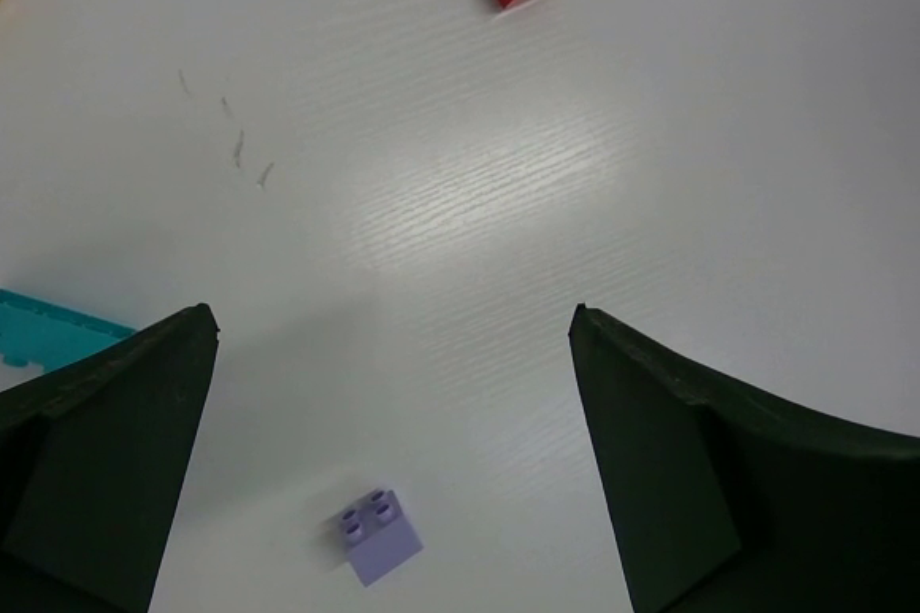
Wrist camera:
how much to nudge the hand left or right for the cyan lego @ (29,331)
Measure in cm. Roughly is fine. Reply in plain English.
Roughly 15 cm to the left.
Please report the distance between the lens and the cyan lego @ (29,331). Measure in cm. Roughly is fine. Reply in plain English.
The depth is 25 cm.
The small purple lego @ (375,529) right of the gripper?
Nope
